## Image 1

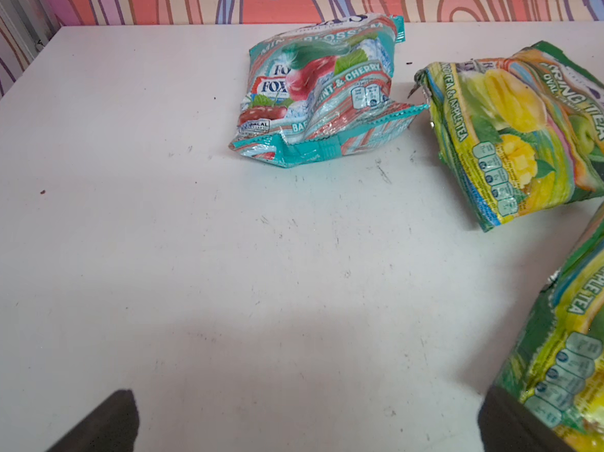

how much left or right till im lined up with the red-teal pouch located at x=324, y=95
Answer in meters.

0.016 metres to the right, approximately.

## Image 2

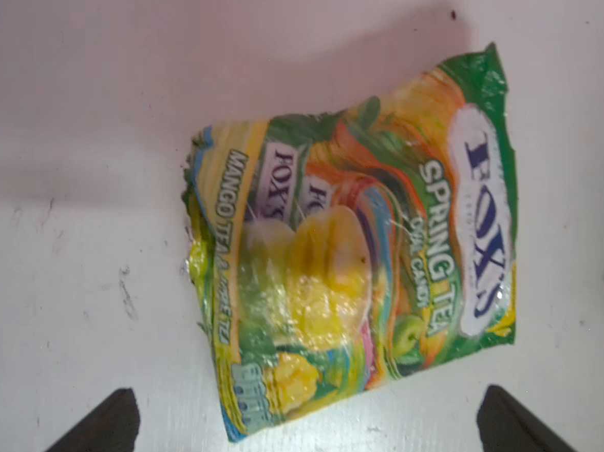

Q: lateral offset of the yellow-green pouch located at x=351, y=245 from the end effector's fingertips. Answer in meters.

0.019 metres to the right, roughly.

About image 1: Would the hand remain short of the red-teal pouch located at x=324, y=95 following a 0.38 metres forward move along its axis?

no

